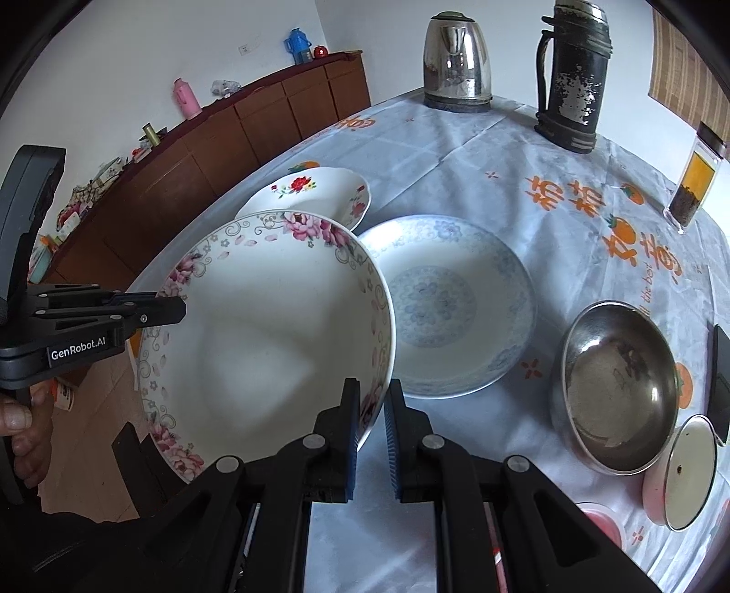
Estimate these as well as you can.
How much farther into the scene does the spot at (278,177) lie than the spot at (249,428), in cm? The spot at (278,177) is 26.9 centimeters farther back.
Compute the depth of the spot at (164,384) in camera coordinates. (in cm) Roughly 14.7 centimeters.
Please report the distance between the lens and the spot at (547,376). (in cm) The spot at (547,376) sits about 19.5 centimeters away.
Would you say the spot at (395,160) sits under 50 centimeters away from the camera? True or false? true
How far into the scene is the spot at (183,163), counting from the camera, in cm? It's roughly 130.4 centimeters from the lens.
